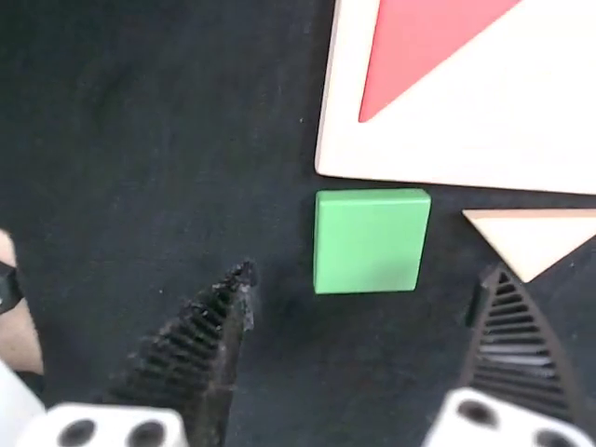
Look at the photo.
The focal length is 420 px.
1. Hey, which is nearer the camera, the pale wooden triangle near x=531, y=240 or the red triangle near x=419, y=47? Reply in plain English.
The red triangle is nearer.
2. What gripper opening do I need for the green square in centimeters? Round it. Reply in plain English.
My estimate is 4 cm.
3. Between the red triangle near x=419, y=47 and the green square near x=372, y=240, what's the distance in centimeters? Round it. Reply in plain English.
Estimated: 6 cm.
